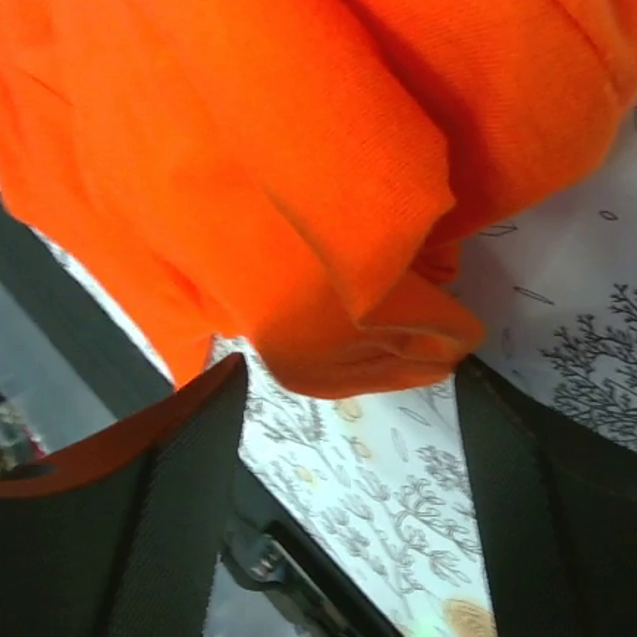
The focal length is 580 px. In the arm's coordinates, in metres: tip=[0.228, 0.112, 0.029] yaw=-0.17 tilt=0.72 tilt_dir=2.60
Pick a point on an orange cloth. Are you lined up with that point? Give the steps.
Orange cloth: at (264, 126)
Where the gripper would land if it went straight down: (350, 365)
Error right in the picture: about 0.017 m (measured parallel to the ground, though from here the point appears left of the landing spot)
Error up in the picture: about 0.078 m
Picture right, in the arm's axes = (cos(yaw), sin(yaw)) = (cos(-0.17), sin(-0.17)) = (0.986, -0.169)
Picture up, in the arm's axes = (-sin(yaw), cos(yaw)) = (0.169, 0.986)
Move = error right * picture right + error up * picture up = 0.017 * (0.986, -0.169) + 0.078 * (0.169, 0.986) = (0.030, 0.074) m
Goal = tip + move = (0.228, 0.112) + (0.030, 0.074) = (0.258, 0.186) m
Length of the move = sqrt(0.030^2 + 0.074^2) = 0.080 m
Lined up (within 0.02 m)? 0.080 >= 0.02, so no
